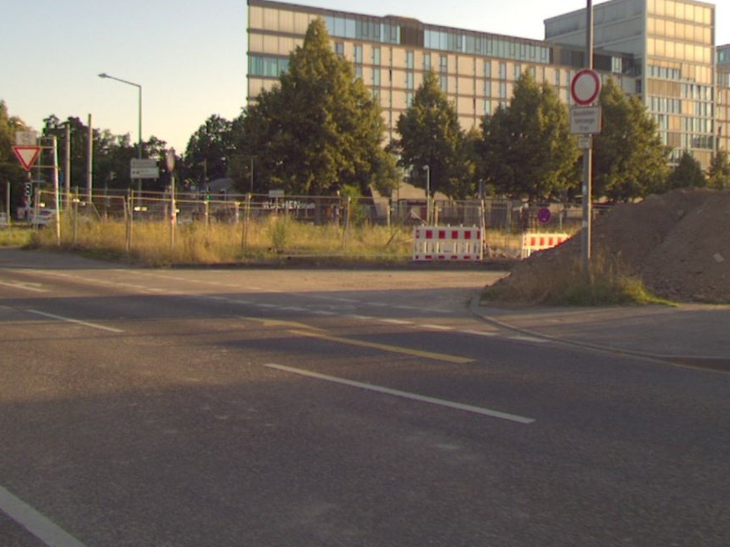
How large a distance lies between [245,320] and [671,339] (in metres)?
5.47

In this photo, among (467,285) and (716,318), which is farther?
(467,285)

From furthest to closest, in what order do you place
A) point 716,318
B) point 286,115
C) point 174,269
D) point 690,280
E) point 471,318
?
point 286,115
point 174,269
point 690,280
point 471,318
point 716,318

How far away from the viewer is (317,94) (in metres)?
56.7

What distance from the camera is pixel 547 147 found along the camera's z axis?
2592 inches

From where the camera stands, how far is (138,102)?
181 feet

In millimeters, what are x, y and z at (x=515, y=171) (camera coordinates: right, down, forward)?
(12161, -8002, 67004)

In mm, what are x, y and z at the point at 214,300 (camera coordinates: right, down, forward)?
(-2606, 431, 14839)

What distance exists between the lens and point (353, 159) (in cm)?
5785

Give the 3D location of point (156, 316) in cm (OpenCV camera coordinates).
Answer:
(-288, 56, 1185)

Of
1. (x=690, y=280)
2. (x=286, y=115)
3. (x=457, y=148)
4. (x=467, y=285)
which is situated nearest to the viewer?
(x=690, y=280)

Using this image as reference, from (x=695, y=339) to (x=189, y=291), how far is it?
10.4 m

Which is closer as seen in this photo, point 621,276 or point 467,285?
point 621,276

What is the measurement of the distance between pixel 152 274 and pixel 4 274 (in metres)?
3.59

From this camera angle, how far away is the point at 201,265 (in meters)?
22.6

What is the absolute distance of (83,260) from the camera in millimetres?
24181

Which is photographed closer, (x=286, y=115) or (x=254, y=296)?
(x=254, y=296)

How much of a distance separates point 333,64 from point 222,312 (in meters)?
48.3

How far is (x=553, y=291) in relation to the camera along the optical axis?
13261 mm

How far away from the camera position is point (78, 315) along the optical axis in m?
12.0

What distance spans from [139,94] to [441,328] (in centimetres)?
4886

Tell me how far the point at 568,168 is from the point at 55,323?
59.8 meters

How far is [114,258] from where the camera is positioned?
23513mm
